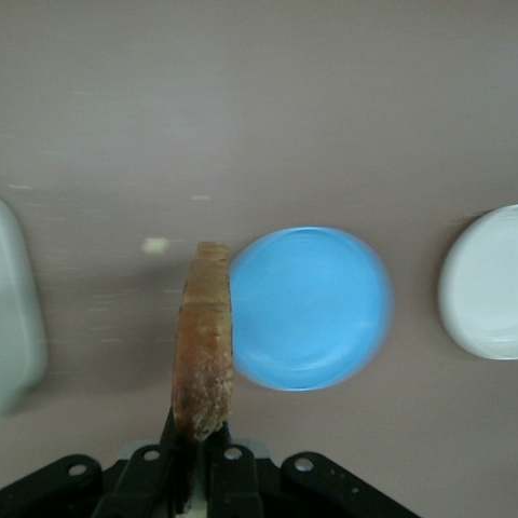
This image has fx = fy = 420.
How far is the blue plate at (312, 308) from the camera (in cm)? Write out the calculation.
True size ≈ 19.9 cm
Edges: (308, 227), (315, 388)
Size in the image = √((315 - 308)² + (388 - 227)²) = 161 px
Distance = focal length · true size / size in the image = 420 · 19.9 / 161 = 51.9 cm
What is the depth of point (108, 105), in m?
0.445
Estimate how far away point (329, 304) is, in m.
0.508
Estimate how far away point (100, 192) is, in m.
0.460
